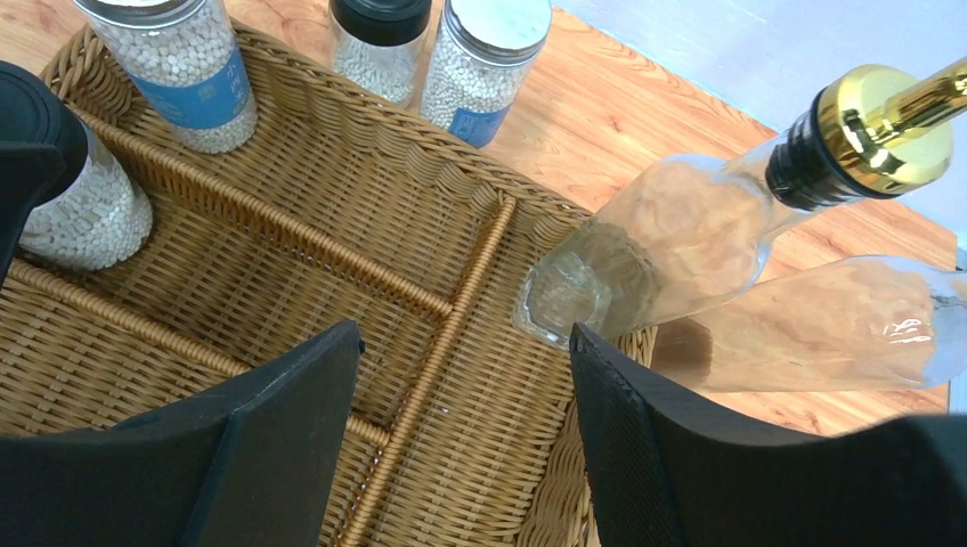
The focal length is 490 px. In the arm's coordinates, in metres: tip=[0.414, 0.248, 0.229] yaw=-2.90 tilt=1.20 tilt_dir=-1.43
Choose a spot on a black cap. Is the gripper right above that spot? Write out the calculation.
Black cap: pixel (384, 22)
Going straight down, the gripper lands at: (398, 388)
Gap right in the picture ≈ -0.029 m
Gap up in the picture ≈ 0.201 m
Picture right, in the arm's axes = (cos(yaw), sin(yaw)) = (cos(-2.90), sin(-2.90)) = (-0.971, -0.239)
Picture up, in the arm's axes = (-sin(yaw), cos(yaw)) = (0.239, -0.971)
Move = gap right * picture right + gap up * picture up = -0.029 * (-0.971, -0.239) + 0.201 * (0.239, -0.971) = (0.076, -0.188) m
New position = tip + move = (0.414, 0.248) + (0.076, -0.188) = (0.490, 0.060) m
Length of the move = sqrt(0.076^2 + (-0.188)^2) = 0.203 m
Lined up (within 0.02 m)? 0.203 >= 0.02, so no
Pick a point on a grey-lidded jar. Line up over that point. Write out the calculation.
Grey-lidded jar: pixel (492, 34)
Going straight down, the gripper lands at: (398, 388)
Gap right in the picture ≈ 0.024 m
Gap up in the picture ≈ 0.165 m
Picture right, in the arm's axes = (cos(yaw), sin(yaw)) = (cos(-2.90), sin(-2.90)) = (-0.971, -0.239)
Picture up, in the arm's axes = (-sin(yaw), cos(yaw)) = (0.239, -0.971)
Move = gap right * picture right + gap up * picture up = 0.024 * (-0.971, -0.239) + 0.165 * (0.239, -0.971) = (0.016, -0.166) m
New position = tip + move = (0.414, 0.248) + (0.016, -0.166) = (0.430, 0.082) m
Length of the move = sqrt(0.016^2 + (-0.166)^2) = 0.167 m
Lined up before moving (within 0.02 m)? 0.167 >= 0.02, so no
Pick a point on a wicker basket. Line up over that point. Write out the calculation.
Wicker basket: pixel (357, 221)
Going straight down, the gripper lands at: (398, 388)
Gap right in the picture ≈ -0.036 m
Gap up in the picture ≈ 0.116 m
Picture right, in the arm's axes = (cos(yaw), sin(yaw)) = (cos(-2.90), sin(-2.90)) = (-0.971, -0.239)
Picture up, in the arm's axes = (-sin(yaw), cos(yaw)) = (0.239, -0.971)
Move = gap right * picture right + gap up * picture up = -0.036 * (-0.971, -0.239) + 0.116 * (0.239, -0.971) = (0.063, -0.104) m
New position = tip + move = (0.414, 0.248) + (0.063, -0.104) = (0.477, 0.144) m
Length of the move = sqrt(0.063^2 + (-0.104)^2) = 0.122 m
Lined up before moving (within 0.02 m)? 0.122 >= 0.02, so no
